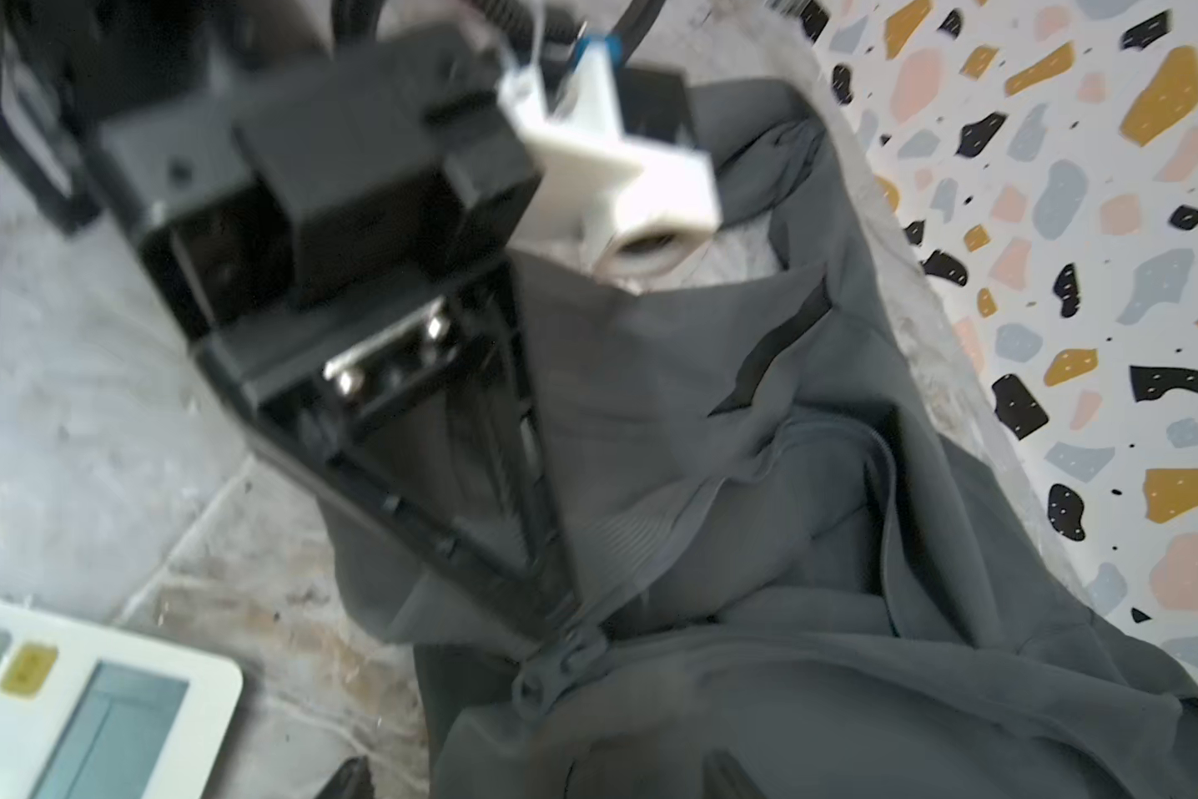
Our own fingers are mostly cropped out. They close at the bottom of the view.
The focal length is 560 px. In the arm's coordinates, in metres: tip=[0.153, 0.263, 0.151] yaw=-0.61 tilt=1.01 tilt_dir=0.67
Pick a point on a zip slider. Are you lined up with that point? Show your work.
Zip slider: at (560, 664)
Going straight down, the gripper lands at: (379, 780)
Error right in the image: about 0.019 m
Error up in the image: about 0.023 m
Image right, in the arm's axes = (cos(yaw), sin(yaw)) = (cos(-0.61), sin(-0.61)) = (0.820, -0.573)
Image up, in the arm's axes = (-sin(yaw), cos(yaw)) = (0.573, 0.820)
Move = error right * image right + error up * image up = 0.019 * (0.820, -0.573) + 0.023 * (0.573, 0.820) = (0.029, 0.008) m
Target = tip + move = (0.153, 0.263) + (0.029, 0.008) = (0.182, 0.271) m
Distance to move = sqrt(0.029^2 + 0.008^2) = 0.030 m
Lined up (within 0.02 m)? 0.030 >= 0.02, so no
